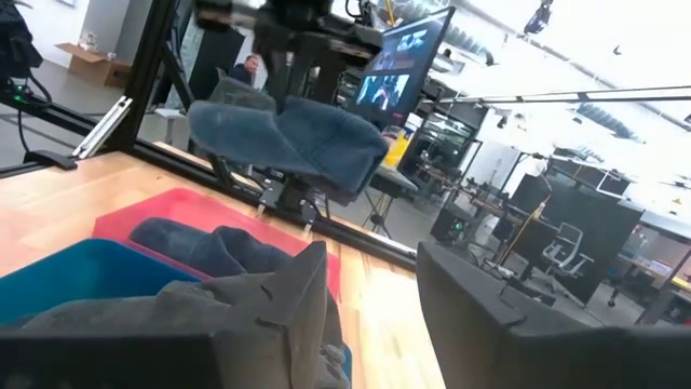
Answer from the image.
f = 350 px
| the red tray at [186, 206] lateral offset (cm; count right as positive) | -22.9 |
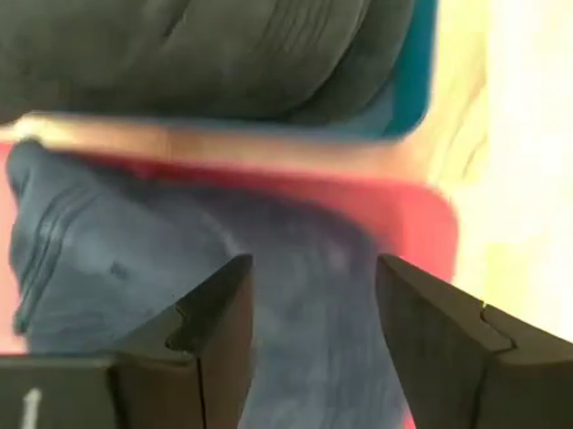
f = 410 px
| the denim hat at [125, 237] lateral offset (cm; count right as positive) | -7.2 |
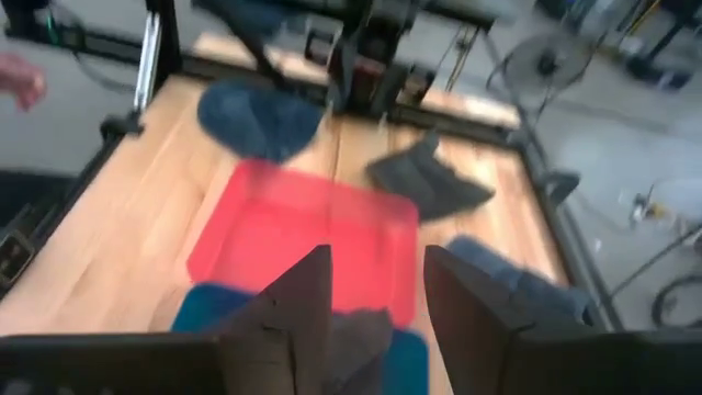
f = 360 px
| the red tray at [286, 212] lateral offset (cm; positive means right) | -10.4 |
